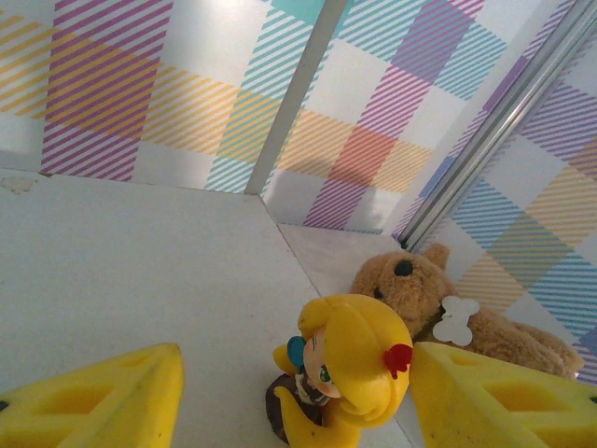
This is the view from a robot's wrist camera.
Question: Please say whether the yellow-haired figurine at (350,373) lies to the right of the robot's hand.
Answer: yes

